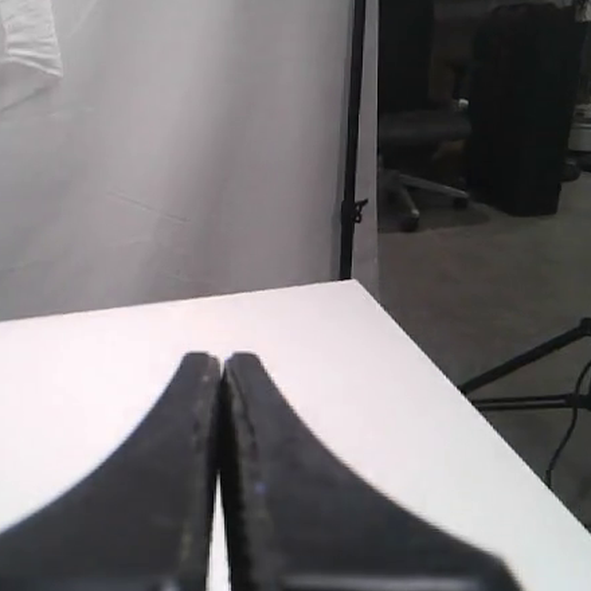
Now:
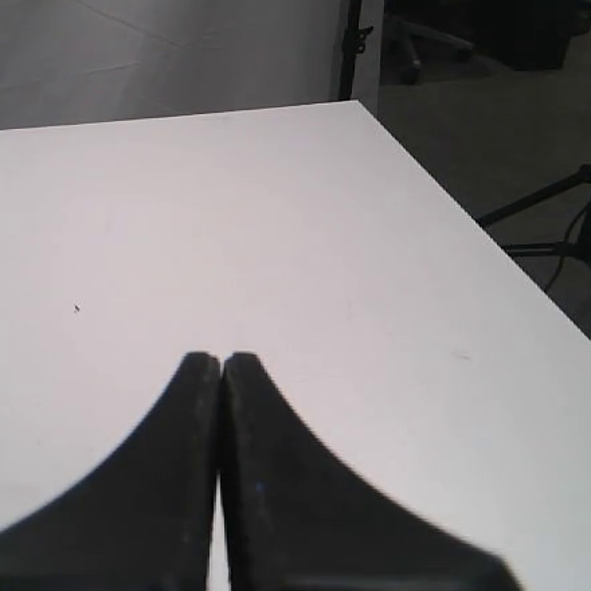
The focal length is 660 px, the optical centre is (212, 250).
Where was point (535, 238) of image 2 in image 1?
[545, 390]
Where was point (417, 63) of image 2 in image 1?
[415, 213]
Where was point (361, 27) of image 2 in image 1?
[357, 200]
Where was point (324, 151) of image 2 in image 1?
[325, 335]
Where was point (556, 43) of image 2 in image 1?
[548, 190]
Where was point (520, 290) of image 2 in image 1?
[516, 486]
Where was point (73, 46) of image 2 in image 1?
[91, 225]
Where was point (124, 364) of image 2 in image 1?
hidden
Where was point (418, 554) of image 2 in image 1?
on the gripper
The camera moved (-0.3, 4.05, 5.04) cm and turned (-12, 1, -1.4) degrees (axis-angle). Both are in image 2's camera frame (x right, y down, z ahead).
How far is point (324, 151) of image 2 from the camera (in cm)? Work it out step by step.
Same point in image 1: (325, 335)
Lens distortion: small
Without the rotation = (325, 335) rotated by (12, -1, 1.4) degrees = (312, 199)
Disparity in y = 199 - 151 = 48 px
Pixels from centre = 199 - 250 = -51 px
Depth = (focal length * move down - pixels from centre * move ahead) / disparity = (660 * 4.05 - (-51) * 5.04) / 48 = (2673 - (-257.04)) / 48 = 2930.04 / 48 = 61.0 cm
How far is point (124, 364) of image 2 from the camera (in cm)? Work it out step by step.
Same point in image 1: hidden, so can't triangulate
Estimated depth ≈ 37.5 cm
